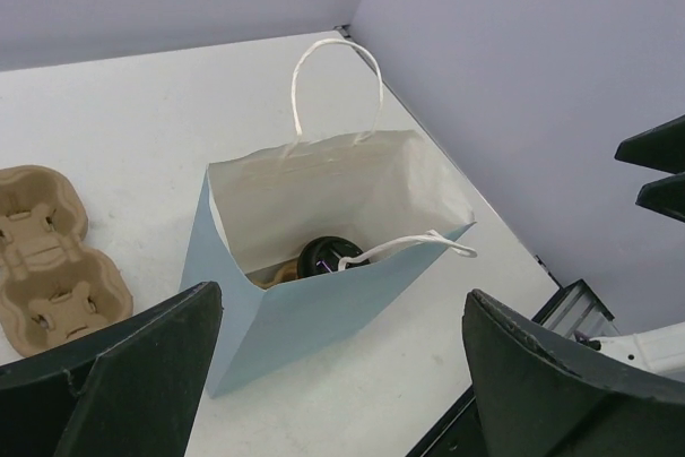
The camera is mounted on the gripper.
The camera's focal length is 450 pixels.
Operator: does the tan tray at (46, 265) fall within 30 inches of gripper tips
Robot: Yes.
